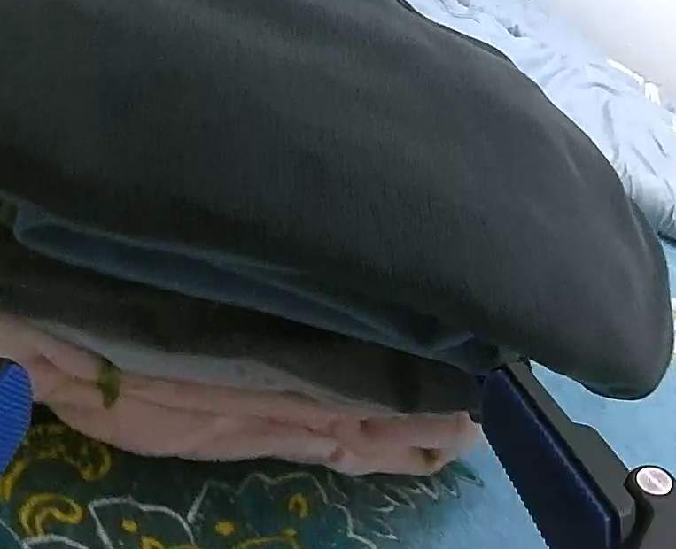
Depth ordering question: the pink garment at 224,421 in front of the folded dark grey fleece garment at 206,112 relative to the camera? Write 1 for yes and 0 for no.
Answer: 0
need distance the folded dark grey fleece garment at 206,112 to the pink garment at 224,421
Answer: 15.7 cm.
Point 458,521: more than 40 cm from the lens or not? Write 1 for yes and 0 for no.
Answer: 0
